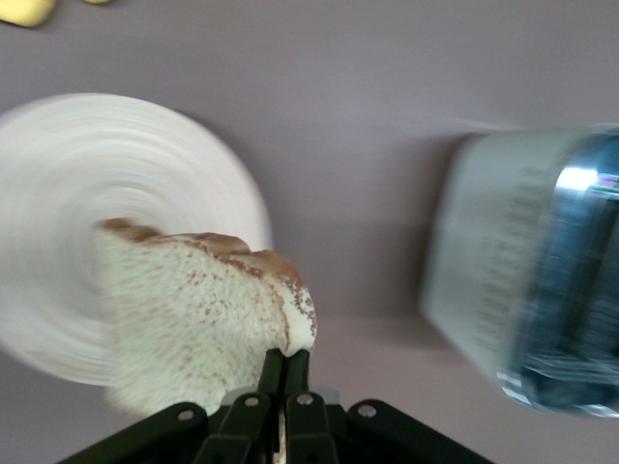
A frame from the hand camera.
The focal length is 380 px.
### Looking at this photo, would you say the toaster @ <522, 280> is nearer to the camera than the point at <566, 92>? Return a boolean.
True

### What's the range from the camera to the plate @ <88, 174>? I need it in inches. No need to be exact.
15 in

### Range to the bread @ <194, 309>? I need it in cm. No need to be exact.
16 cm

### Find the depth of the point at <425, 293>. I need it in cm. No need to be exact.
45 cm

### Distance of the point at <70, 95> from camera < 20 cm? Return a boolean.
False

